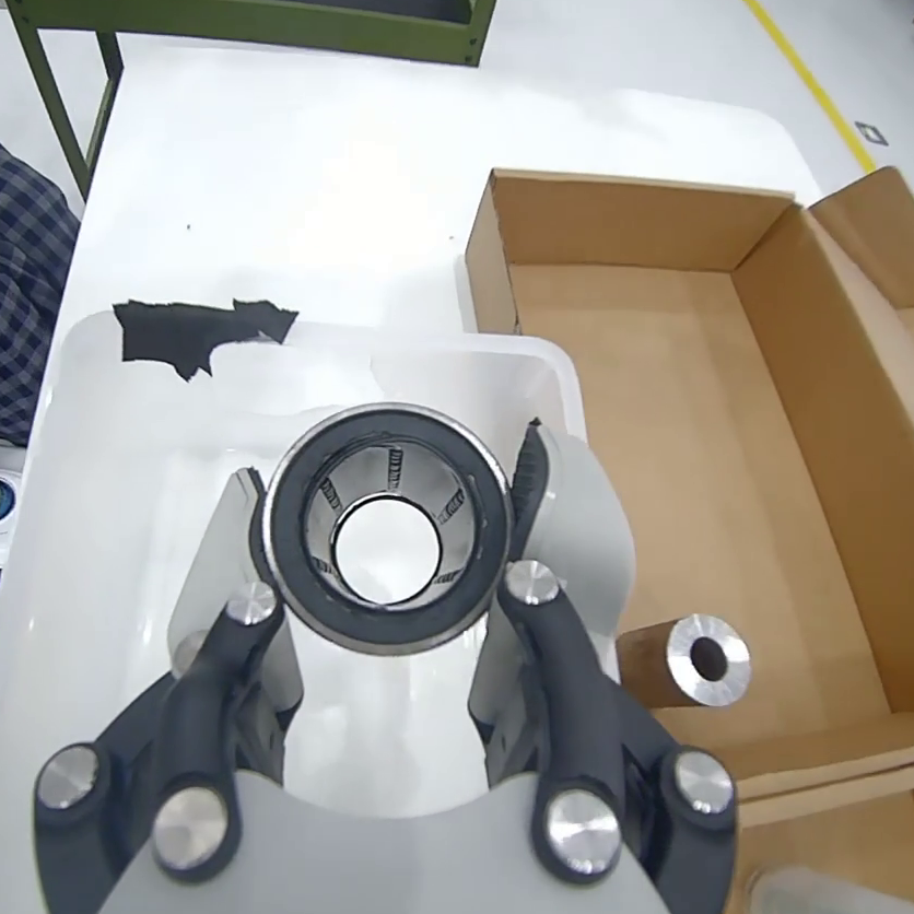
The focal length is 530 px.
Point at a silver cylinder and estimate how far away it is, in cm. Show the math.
Pixel: (692, 660)
Opposite edges: (683, 617), (684, 706)
Span in the image = √((684 - 683)² + (706 - 617)²) = 89 px
Real span ≈ 3.6 cm
Depth = focal length · real span / span in the image = 530 · 3.6 / 89 = 21.4 cm
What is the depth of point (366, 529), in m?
0.272
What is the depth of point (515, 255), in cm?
34.3
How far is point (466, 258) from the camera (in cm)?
34.9
